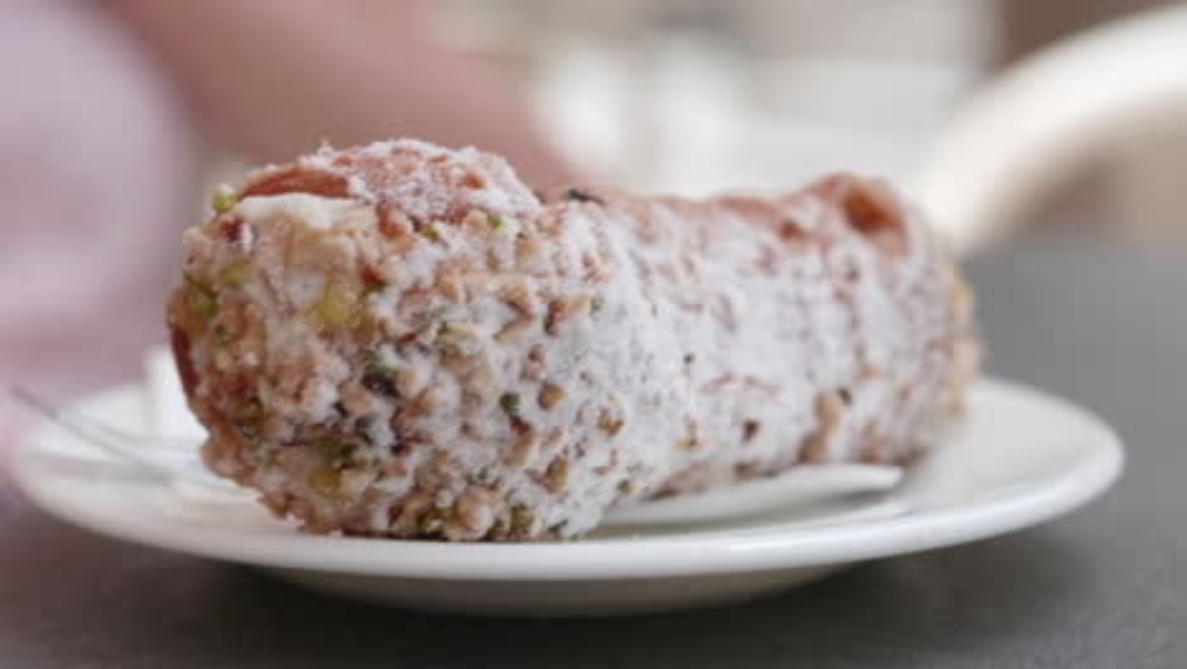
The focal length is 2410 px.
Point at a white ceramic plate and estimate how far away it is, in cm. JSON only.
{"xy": [607, 563], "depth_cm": 35.1}
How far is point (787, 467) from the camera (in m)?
0.433
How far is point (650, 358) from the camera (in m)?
0.378
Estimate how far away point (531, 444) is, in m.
0.368
